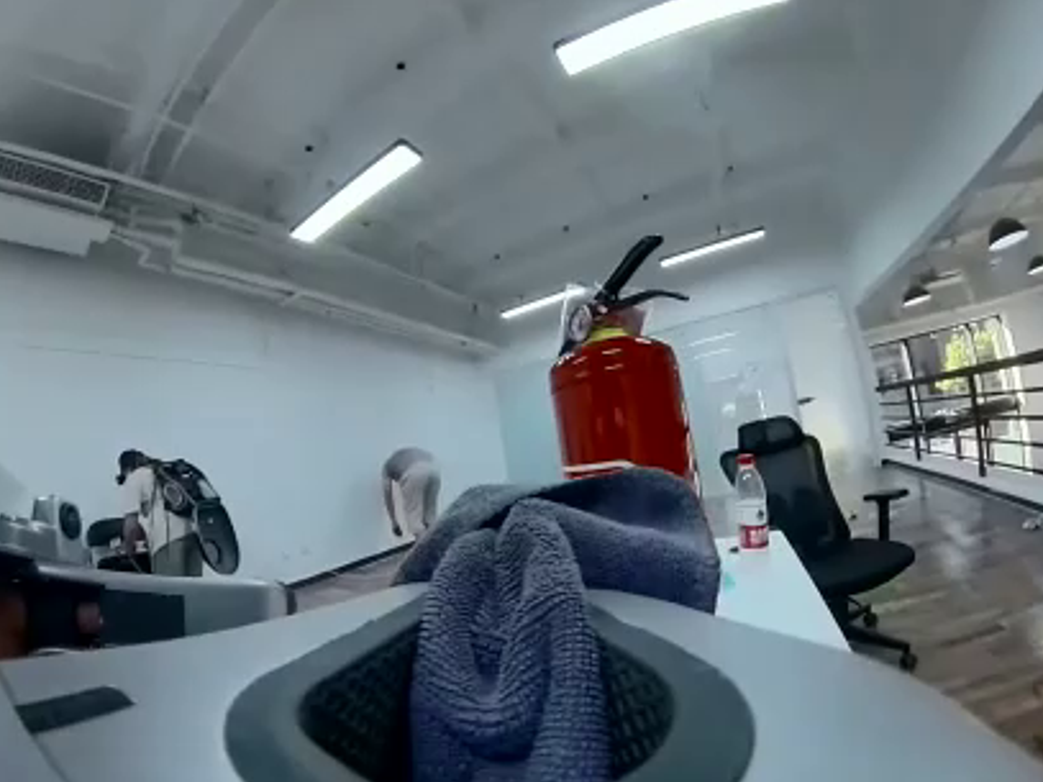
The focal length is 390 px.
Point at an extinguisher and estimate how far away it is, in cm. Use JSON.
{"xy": [616, 380], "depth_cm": 33.0}
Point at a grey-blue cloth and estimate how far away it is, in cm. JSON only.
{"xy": [508, 724], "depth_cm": 6.9}
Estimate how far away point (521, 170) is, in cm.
361.4
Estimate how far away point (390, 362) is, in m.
4.960
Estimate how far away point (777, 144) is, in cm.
314.0
